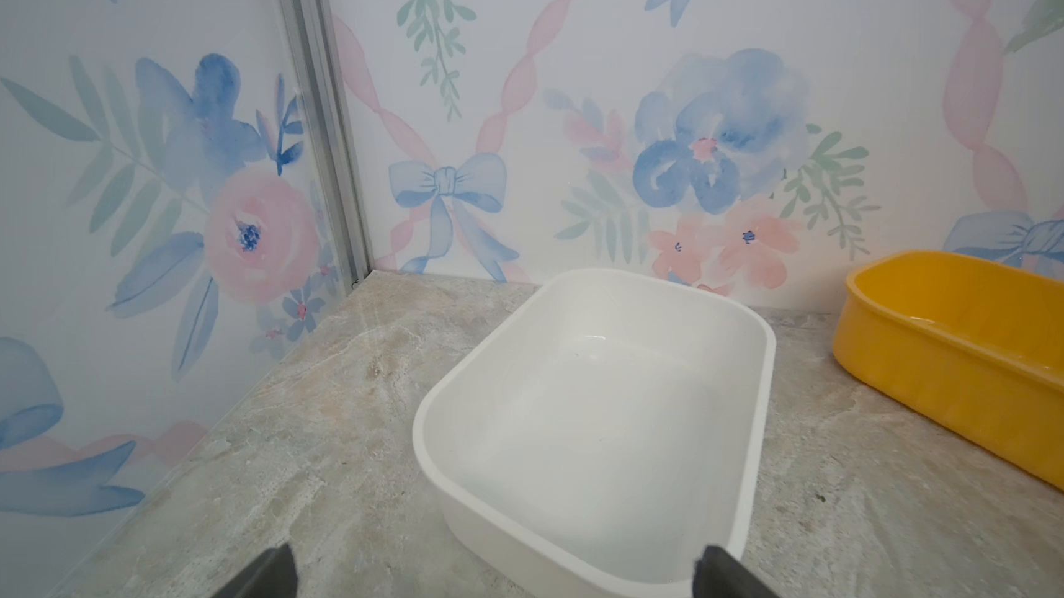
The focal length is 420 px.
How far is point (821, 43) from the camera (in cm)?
35.3
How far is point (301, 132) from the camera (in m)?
0.45
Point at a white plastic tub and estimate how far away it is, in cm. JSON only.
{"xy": [587, 435], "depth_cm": 30.1}
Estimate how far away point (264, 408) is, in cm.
33.0
